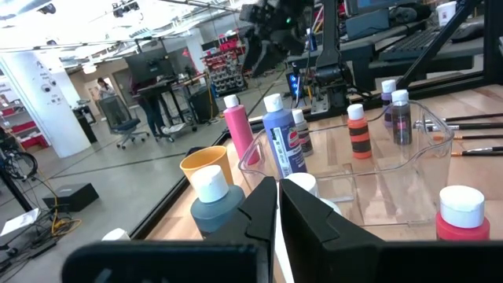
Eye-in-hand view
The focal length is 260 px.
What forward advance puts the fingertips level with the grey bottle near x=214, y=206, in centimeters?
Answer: approximately 9.5 centimeters
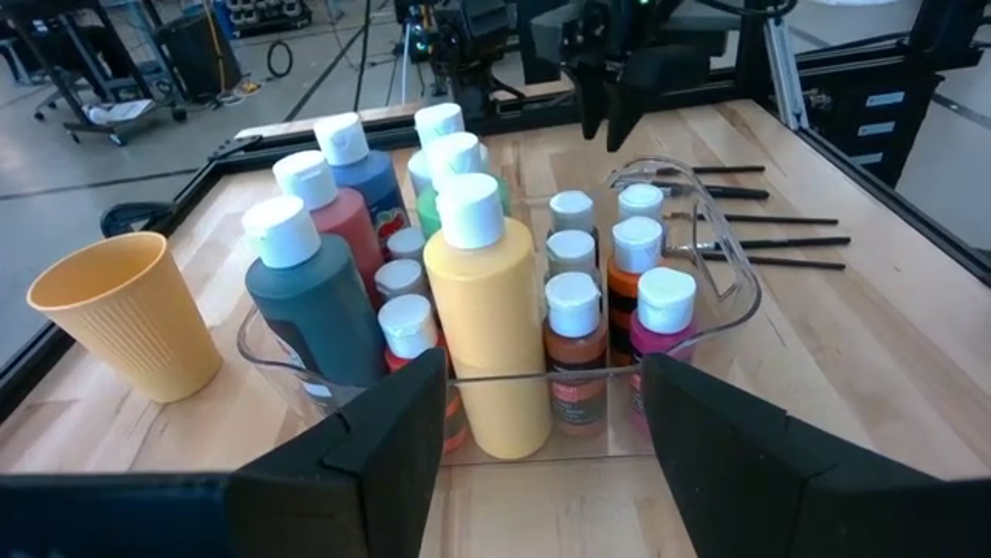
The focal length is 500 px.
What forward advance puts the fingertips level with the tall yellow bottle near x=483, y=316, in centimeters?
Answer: approximately 10.3 centimeters
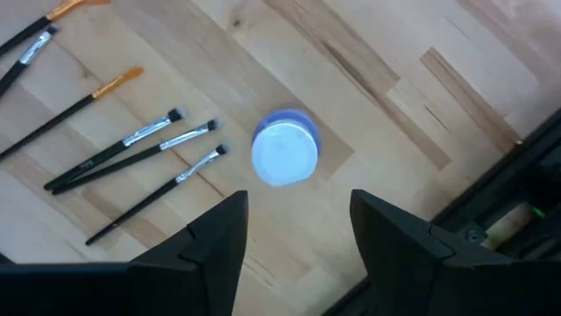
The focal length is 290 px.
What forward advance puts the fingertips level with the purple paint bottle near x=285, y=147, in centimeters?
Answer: approximately 1.1 centimeters
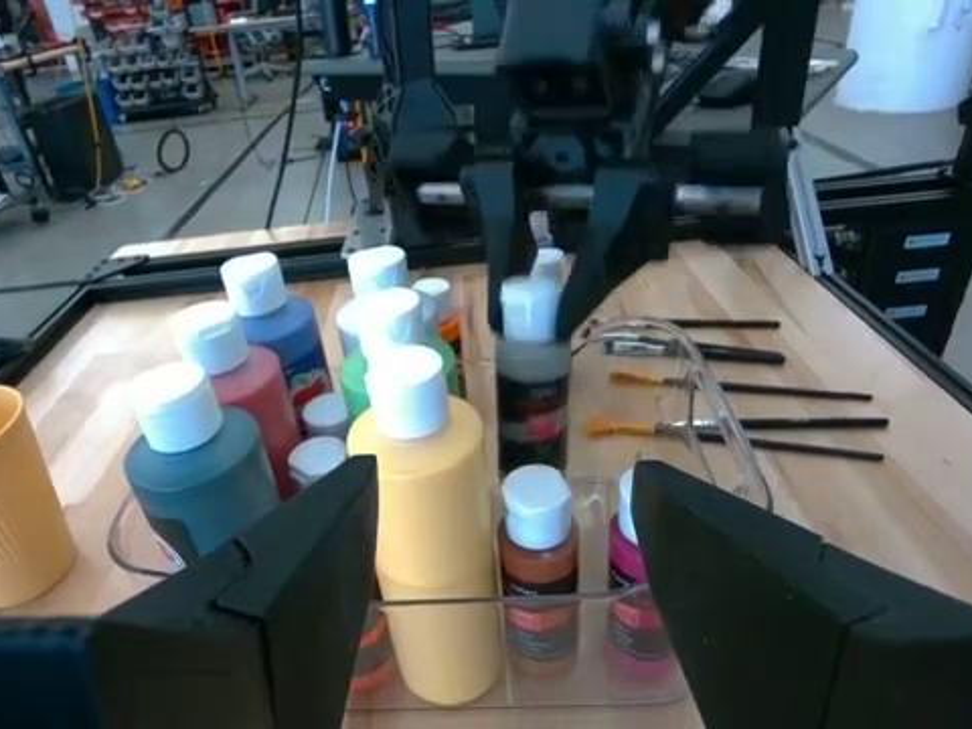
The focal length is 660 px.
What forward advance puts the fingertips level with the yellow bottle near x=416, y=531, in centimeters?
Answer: approximately 10.2 centimeters
